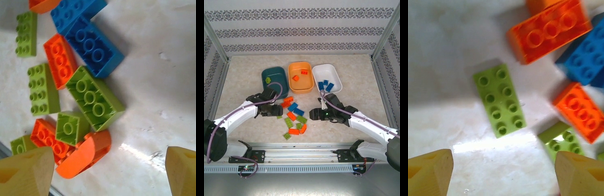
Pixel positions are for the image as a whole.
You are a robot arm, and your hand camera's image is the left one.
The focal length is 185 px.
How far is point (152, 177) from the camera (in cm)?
17.4
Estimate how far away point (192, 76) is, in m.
0.16
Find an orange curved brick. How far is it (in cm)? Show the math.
Location: (84, 154)
Edge pixels: (60, 175), (109, 132)
Apparent size = sqrt((109 - 60)^2 + (175 - 132)^2) = 65 px
Real size ≈ 6.8 cm
Distance = focal length * real size / apparent size = 185 * 6.8 / 65 = 19.4 cm
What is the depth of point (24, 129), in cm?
27.4
